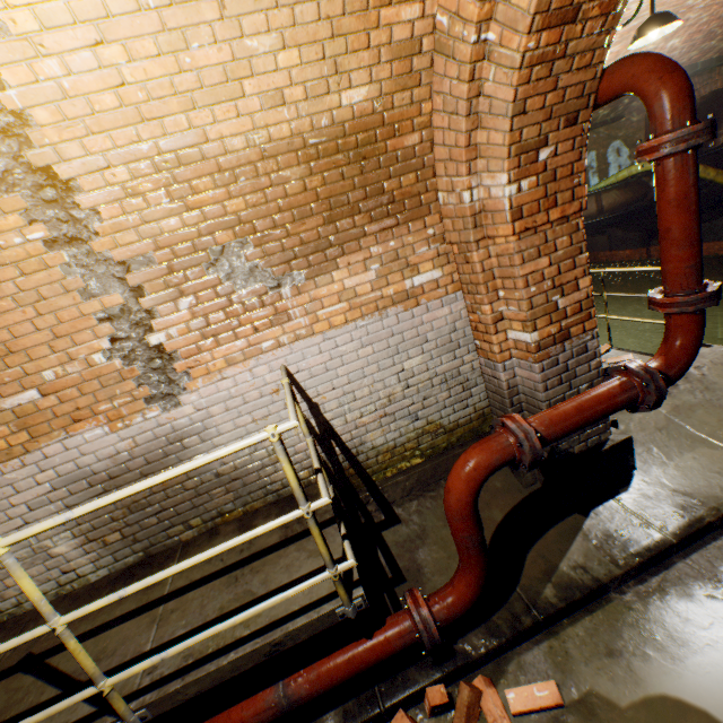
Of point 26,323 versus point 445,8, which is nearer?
point 445,8

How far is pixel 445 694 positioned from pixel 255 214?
3557 millimetres

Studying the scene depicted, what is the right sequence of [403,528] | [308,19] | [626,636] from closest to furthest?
[308,19] < [626,636] < [403,528]

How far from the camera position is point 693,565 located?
2725 millimetres

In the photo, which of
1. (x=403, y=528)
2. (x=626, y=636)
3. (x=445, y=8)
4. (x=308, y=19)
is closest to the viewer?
(x=308, y=19)

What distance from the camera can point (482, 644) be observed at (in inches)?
101

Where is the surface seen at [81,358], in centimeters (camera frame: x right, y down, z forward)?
(-213, -2, 276)

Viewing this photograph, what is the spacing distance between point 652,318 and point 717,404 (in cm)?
1464

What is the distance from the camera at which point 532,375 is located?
10.4 feet

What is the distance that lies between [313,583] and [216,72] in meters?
3.06

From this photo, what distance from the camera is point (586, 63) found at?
90.4 inches

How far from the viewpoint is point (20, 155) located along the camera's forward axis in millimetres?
2074

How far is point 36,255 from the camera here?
2.41 m

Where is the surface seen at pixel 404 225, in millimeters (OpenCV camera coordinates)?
(380, -1189, 3156)

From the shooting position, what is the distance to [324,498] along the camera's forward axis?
2.03 meters

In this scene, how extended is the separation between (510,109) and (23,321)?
3.61 meters

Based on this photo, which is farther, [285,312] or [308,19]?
[285,312]

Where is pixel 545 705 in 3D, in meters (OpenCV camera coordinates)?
(1.12, 2.10, 2.21)

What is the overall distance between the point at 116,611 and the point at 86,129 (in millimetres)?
3339

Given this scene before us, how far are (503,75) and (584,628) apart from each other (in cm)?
375

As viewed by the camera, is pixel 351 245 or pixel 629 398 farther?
pixel 351 245

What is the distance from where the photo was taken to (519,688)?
230 centimetres

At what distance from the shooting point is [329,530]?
286cm
